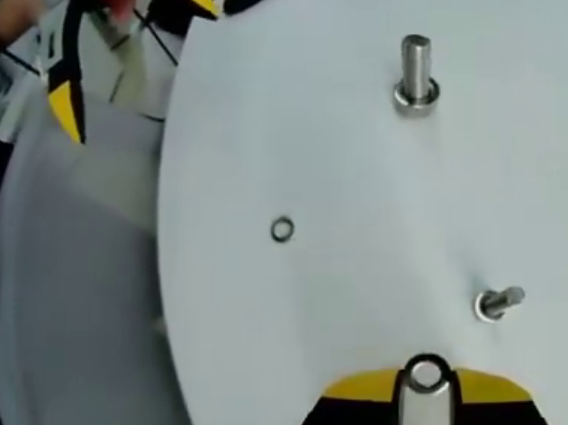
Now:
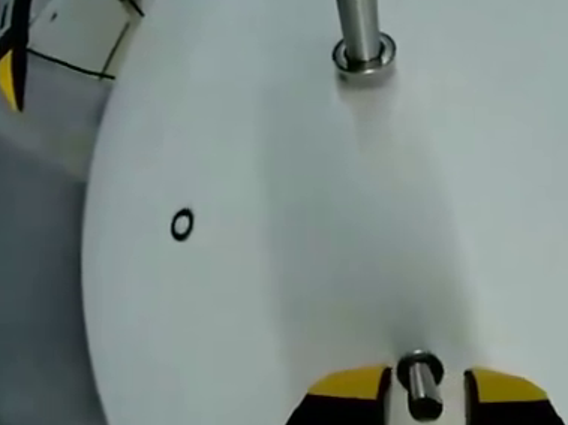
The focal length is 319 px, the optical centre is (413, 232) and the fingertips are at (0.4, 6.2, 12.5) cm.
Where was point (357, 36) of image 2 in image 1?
[413, 79]
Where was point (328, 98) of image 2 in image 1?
[389, 127]
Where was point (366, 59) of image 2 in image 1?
[418, 97]
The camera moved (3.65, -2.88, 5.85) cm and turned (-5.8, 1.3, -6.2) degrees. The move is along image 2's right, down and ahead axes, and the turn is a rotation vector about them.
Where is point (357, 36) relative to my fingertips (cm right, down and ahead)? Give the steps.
Match in image 1: (413, 79)
Lens distortion: too large to triangulate
Depth ≈ 13.4 cm
Right of the camera ≈ -2.8 cm
Down from the camera ≈ -9.7 cm
Offset = (right, down, depth) − fingertips = (-2.8, -9.7, 13.4) − (0.4, 6.2, 12.5) = (-3.2, -15.9, 0.9) cm
If I closed now, would that point be between the fingertips? no
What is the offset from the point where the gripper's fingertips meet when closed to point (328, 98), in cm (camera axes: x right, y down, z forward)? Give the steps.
Match in image 1: (389, 127)
Lens distortion: too large to triangulate
Depth ≈ 16.6 cm
Right of the camera ≈ -4.9 cm
Down from the camera ≈ -7.7 cm
Offset = (right, down, depth) − fingertips = (-4.9, -7.7, 16.6) − (0.4, 6.2, 12.5) = (-5.3, -13.9, 4.1) cm
If I closed now, would that point be between the fingertips? no
